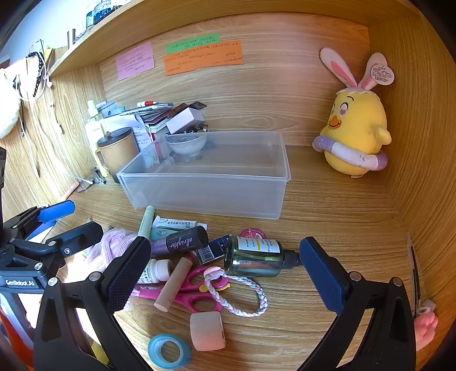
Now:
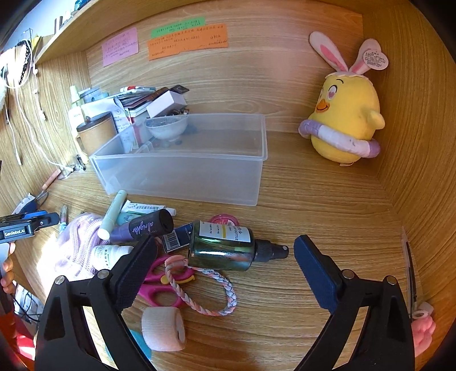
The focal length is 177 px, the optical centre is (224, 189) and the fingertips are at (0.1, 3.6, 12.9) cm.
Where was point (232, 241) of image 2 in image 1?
[265, 252]
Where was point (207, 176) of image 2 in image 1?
[235, 194]
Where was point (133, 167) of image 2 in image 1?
[160, 185]
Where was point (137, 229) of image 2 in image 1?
[175, 244]
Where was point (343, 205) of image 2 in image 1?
[355, 215]
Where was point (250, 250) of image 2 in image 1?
[279, 259]
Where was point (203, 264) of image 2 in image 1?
[238, 273]
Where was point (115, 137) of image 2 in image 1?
[138, 155]
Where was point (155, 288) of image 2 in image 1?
[194, 296]
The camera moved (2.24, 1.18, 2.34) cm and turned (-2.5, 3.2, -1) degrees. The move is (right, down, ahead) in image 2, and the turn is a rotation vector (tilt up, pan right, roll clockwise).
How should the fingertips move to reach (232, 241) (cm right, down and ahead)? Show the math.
Same point in image 1: (265, 252)
Lens distortion: too large to triangulate
Depth: about 13.7 cm
Right of the camera: about 0.6 cm
Down from the camera: about 4.2 cm
Offset = (right, down, depth) - fingertips = (0.6, 4.2, 13.7) - (0.1, 3.6, 12.9) = (0.5, 0.6, 0.8) cm
Would closing now pinch that exact spot? maybe
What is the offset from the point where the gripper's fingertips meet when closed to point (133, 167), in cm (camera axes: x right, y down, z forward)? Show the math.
Same point in image 1: (160, 185)
Lens distortion: too large to triangulate
Depth: about 21.2 cm
Right of the camera: about -12.1 cm
Down from the camera: about -2.9 cm
Offset = (right, down, depth) - fingertips = (-12.1, -2.9, 21.2) - (0.1, 3.6, 12.9) = (-12.2, -6.5, 8.3) cm
Would closing now pinch that exact spot? no
